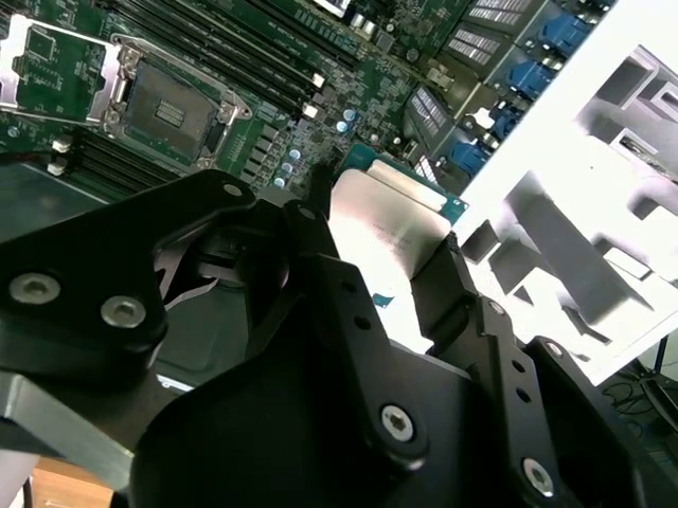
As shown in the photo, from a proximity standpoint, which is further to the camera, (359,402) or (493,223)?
(493,223)

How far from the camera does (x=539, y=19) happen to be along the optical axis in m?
0.17

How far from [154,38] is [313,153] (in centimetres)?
12.9

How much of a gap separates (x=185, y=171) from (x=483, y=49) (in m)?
0.23

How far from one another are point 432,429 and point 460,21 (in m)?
0.27

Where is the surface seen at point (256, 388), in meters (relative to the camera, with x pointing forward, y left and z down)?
(0.067, 0.013, 0.022)

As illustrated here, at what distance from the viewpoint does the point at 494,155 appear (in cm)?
16.3

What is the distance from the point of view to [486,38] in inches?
8.31

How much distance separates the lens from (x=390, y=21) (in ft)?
0.88

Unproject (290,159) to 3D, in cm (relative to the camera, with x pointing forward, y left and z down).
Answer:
(31.5, 3.6, -7.0)

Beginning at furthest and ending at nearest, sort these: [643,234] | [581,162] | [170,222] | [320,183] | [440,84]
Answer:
1. [643,234]
2. [581,162]
3. [440,84]
4. [320,183]
5. [170,222]

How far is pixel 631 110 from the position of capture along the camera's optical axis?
0.31m

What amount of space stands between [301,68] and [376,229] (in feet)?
0.61

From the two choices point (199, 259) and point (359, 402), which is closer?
point (359, 402)

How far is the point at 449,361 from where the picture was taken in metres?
0.11

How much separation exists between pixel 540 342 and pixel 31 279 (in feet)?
0.38

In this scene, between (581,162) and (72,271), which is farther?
(581,162)

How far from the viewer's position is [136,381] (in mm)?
66

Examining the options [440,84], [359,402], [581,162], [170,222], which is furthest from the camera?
[581,162]

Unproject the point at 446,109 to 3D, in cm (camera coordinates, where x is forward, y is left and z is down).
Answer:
(21.5, -5.6, -7.3)

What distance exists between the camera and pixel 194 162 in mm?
317

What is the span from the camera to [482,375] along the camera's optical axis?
92 mm

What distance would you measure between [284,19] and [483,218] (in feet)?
0.62
